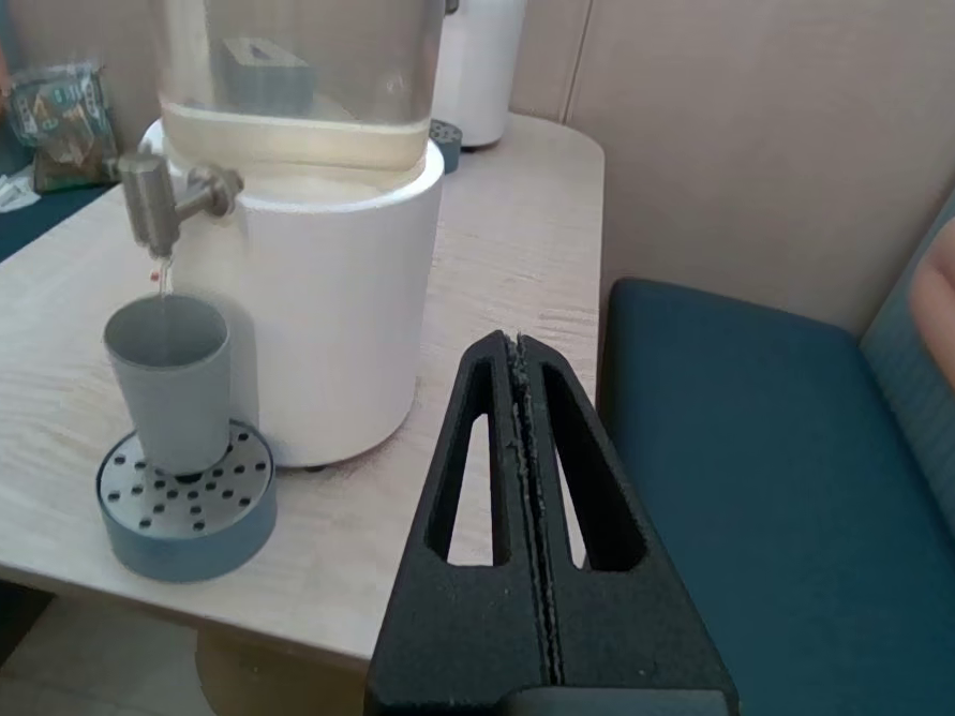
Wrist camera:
Operator: Is the cup less wide than 30 mm?
Robot: Nope.
Operator: To get to the tap, what vertical direction in the photo does the cup need to move in?
Robot: Up.
Operator: hey, quick one: which side does the tap need to scoot toward to be centred horizontally in the picture?
Robot: Right.
Operator: Tell me which way the cup should move sideways to be centred in the frame.
Robot: Right.
